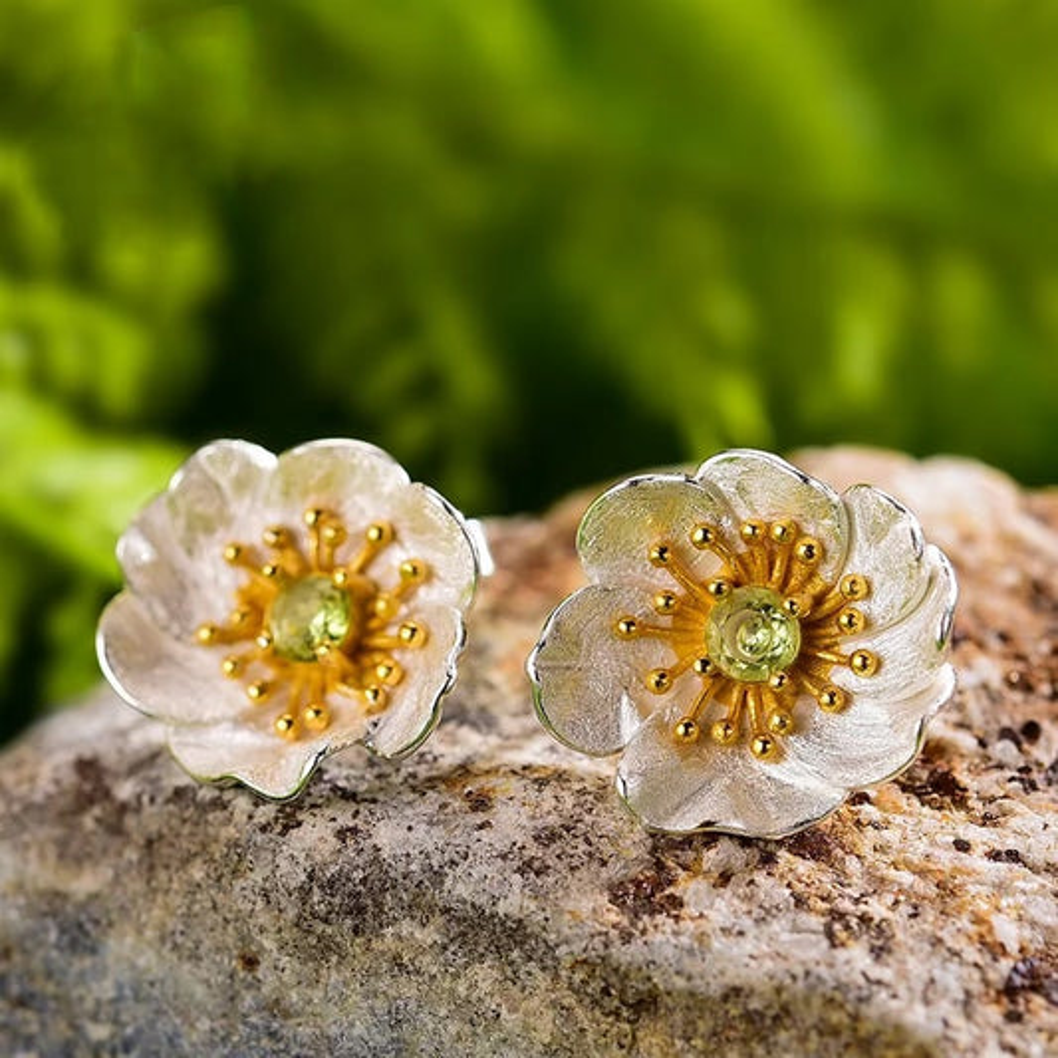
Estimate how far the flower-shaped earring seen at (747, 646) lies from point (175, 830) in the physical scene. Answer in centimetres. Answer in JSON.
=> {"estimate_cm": 2.1}
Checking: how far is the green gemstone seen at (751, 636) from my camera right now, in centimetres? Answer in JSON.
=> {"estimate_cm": 7.2}
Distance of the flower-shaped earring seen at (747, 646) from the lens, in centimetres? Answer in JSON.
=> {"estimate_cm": 7.2}
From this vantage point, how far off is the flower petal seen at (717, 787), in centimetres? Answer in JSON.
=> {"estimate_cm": 7.2}
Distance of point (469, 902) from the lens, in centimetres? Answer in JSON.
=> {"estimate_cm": 7.1}
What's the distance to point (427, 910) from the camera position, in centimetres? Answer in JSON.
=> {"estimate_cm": 7.1}
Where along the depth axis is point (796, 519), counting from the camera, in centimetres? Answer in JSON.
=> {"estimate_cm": 7.3}
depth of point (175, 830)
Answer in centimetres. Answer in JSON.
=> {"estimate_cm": 7.6}
